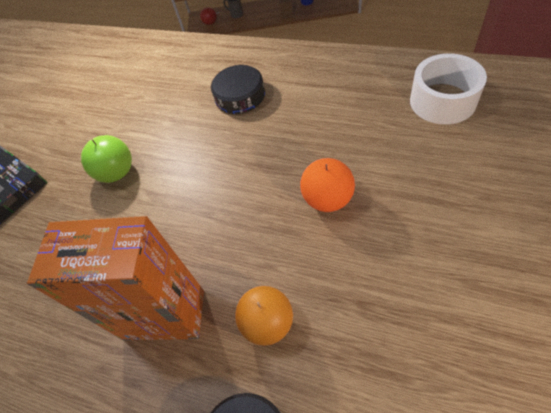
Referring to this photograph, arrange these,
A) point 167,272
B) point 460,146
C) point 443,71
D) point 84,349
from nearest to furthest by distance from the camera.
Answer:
point 167,272
point 84,349
point 460,146
point 443,71

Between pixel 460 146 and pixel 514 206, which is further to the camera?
pixel 460 146

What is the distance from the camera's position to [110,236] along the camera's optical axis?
0.338 m

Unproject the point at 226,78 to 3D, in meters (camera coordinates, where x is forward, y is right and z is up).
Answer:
(0.649, -0.079, 0.206)

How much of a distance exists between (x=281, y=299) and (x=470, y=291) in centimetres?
21.1

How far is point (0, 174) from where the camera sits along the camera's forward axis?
0.614m

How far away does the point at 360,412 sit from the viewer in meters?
0.400

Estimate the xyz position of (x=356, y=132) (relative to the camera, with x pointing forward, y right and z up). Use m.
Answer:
(0.597, 0.119, 0.109)

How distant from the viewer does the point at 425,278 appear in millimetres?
465

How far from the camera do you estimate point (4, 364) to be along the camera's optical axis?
0.476 metres

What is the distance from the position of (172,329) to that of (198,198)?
19.9 cm

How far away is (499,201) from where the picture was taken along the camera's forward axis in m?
0.506

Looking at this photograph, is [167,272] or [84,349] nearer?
[167,272]

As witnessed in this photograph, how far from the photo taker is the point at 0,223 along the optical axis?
0.592 metres

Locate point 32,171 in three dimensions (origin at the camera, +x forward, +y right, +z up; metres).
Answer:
(0.608, -0.367, 0.053)

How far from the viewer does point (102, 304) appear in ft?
1.197

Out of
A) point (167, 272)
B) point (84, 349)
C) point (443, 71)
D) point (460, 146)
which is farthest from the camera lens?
point (443, 71)

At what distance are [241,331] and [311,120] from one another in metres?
0.342

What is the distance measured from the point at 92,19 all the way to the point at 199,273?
2331mm

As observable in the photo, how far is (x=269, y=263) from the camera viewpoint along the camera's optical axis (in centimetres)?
50.1

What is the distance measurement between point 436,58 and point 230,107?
31.4cm

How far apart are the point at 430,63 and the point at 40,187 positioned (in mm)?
614
